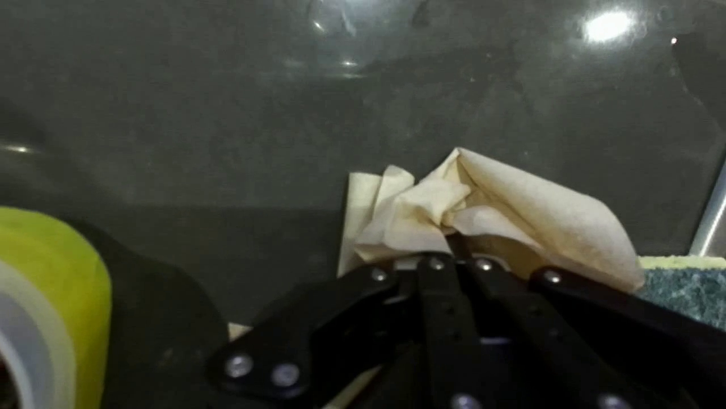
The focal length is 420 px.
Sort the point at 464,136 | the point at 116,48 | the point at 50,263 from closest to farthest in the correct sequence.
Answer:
the point at 50,263 → the point at 116,48 → the point at 464,136

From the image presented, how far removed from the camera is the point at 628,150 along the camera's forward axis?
190 millimetres

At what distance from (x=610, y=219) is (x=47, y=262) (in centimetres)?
16.9

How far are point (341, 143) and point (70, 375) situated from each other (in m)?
0.11

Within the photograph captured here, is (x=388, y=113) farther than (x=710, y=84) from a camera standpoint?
No

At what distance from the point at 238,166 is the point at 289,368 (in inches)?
3.60

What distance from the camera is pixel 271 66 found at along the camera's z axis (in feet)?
0.50

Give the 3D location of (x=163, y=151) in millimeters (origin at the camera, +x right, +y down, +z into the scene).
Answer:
(-72, -19, 151)

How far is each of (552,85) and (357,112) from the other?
84 millimetres

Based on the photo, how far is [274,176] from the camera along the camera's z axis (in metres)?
0.16

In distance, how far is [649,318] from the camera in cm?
10.2

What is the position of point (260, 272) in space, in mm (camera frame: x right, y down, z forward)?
(-42, 28, 169)

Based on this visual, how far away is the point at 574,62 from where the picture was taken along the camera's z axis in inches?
6.87

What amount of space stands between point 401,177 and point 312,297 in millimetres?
76

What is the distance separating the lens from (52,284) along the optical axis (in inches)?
4.21

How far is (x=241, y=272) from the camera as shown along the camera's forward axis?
0.17 meters

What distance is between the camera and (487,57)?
16.7 cm

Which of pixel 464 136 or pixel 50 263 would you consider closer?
pixel 50 263

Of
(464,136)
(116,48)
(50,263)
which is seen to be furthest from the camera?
(464,136)

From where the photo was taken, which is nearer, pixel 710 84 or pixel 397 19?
pixel 397 19

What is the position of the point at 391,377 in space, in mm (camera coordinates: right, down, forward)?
(6, 35, 85)

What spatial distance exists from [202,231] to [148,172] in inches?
1.12

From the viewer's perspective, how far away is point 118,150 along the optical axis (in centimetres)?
14.8
